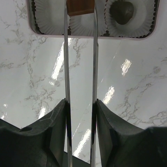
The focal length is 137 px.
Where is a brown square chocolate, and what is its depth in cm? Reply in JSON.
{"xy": [80, 7], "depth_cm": 15.3}
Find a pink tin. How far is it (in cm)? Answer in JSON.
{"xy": [90, 36], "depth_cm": 21.6}
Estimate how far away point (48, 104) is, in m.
0.31
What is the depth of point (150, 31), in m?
0.18
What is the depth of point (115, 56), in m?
0.25
